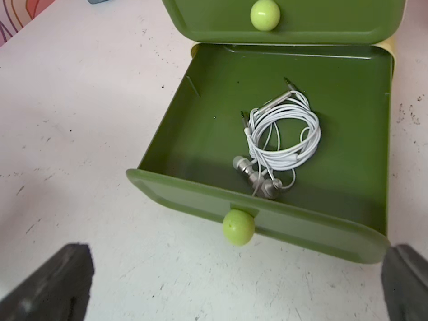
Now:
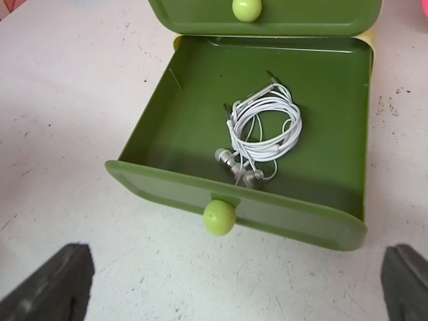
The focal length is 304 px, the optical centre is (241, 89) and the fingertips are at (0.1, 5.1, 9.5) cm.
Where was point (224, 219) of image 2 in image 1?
[243, 229]
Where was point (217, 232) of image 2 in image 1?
[236, 242]
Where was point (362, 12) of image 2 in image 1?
[382, 20]
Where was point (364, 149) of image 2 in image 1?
[386, 159]
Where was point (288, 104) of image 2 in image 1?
[306, 112]
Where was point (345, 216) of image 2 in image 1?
[366, 230]
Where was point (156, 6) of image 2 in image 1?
[175, 15]
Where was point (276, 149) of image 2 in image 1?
[295, 158]
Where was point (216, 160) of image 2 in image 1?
[234, 167]
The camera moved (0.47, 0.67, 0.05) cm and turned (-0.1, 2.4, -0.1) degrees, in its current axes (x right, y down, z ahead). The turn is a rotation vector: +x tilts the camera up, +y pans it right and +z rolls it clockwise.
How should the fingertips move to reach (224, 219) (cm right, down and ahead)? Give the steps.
Same point in image 1: (243, 229)
Lens distortion: small
With the camera's turn undone = (243, 229) rotated by (0.1, -2.4, 0.1) degrees = (230, 228)
Shift in y = 228 - 219 = 9 px, too small to triangulate
Estimated depth ≈ 22.5 cm
Right of the camera ≈ -1.3 cm
Down from the camera ≈ 9.0 cm
From the fingertips = (right, down, depth) - fingertips = (-1.3, 9.0, 22.5) - (0.1, 5.1, 9.5) = (-1.4, 3.9, 13.0) cm
Between the fingers? no
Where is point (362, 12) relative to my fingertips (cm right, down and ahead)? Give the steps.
Same point in image 1: (382, 20)
Lens distortion: small
With the camera's turn undone = (382, 20) rotated by (0.1, -2.4, 0.1) degrees = (367, 21)
Shift in y = 21 - 12 = 9 px, too small to triangulate
Estimated depth ≈ 24.1 cm
Right of the camera ≈ 9.6 cm
Down from the camera ≈ -5.7 cm
From the fingertips = (right, down, depth) - fingertips = (9.6, -5.7, 24.1) - (0.1, 5.1, 9.5) = (9.5, -10.8, 14.6) cm
Between the fingers? no
